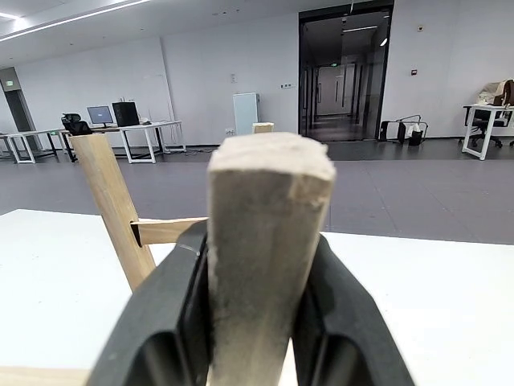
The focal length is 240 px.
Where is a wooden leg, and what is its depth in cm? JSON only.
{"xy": [271, 178], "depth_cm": 5.2}
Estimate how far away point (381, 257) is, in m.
0.366
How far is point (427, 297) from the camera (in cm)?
29.2
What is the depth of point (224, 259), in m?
0.060
